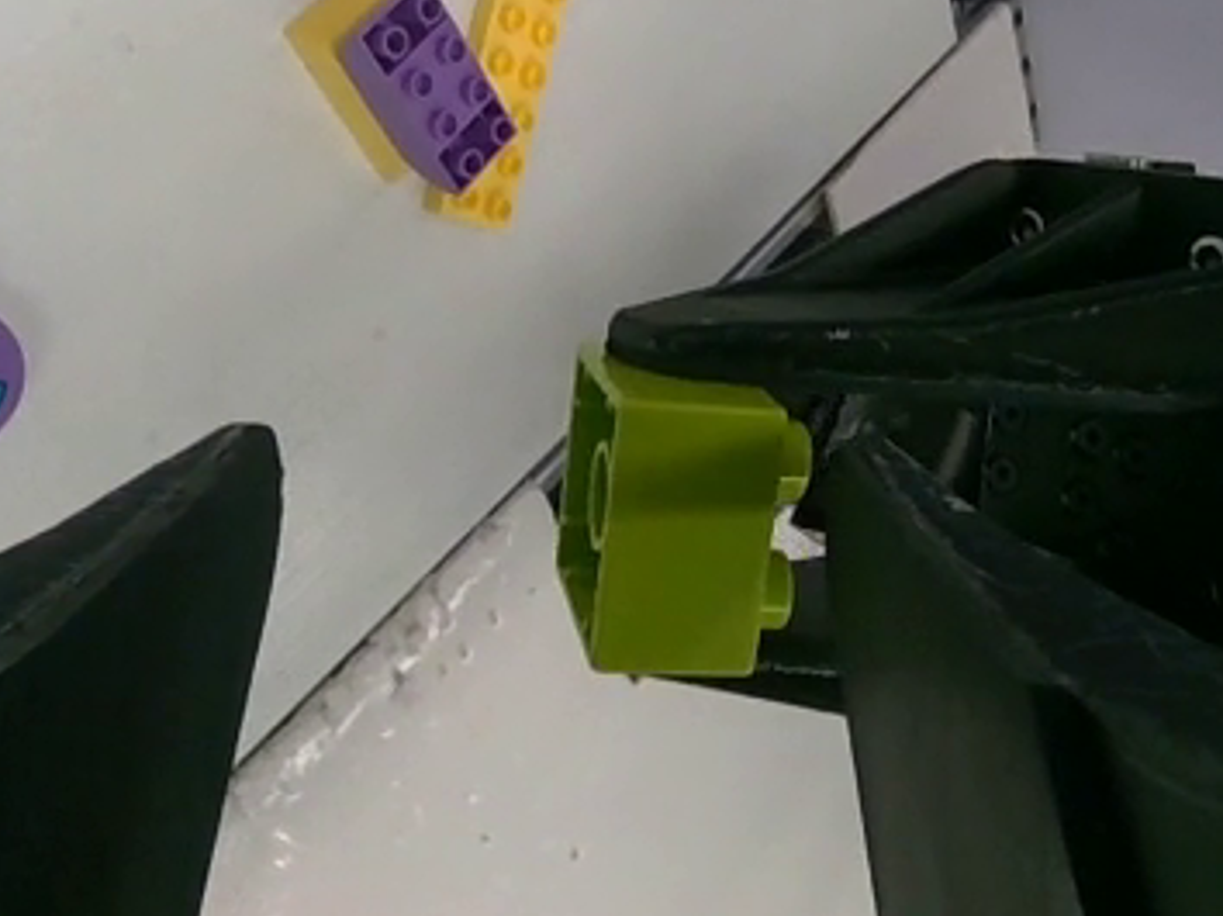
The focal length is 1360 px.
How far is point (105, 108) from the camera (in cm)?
37.5
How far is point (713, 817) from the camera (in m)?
0.660
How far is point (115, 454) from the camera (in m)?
0.397
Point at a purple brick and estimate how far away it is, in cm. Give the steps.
Location: (412, 67)
Edge pixels: (378, 11), (480, 171)
Apparent size = sqrt((480 - 378)^2 + (171 - 11)^2) = 190 px
True size ≈ 5.9 cm
Depth = focal length * true size / apparent size = 1360 * 5.9 / 190 = 42.2 cm
